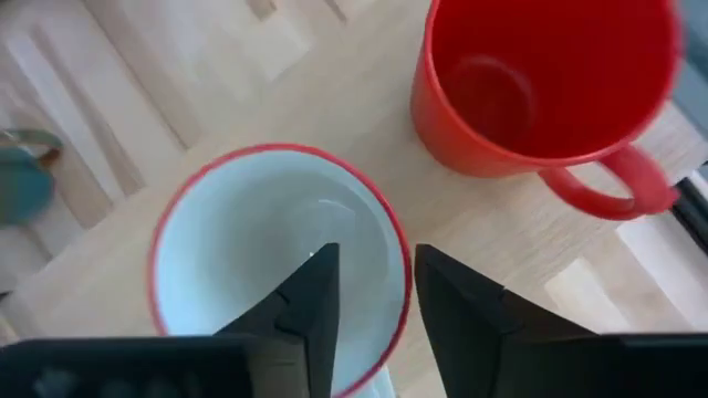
the handle at (653, 199) vertical displacement from gripper boresight, wrist camera (cm; count up as positive):
+1
fingertip plane to the red mug at (544, 72) (cm):
10
wrist image vertical delta from the gripper's centerline to the red mug at (544, 72) (cm; count up as positive):
+5
the red mug at (544, 72) offset left or right of the gripper (cm; positive means right):
+9
fingertips to the white mug at (277, 200) (cm):
5
fingertip approach offset of the handle at (653, 199) (cm):
2
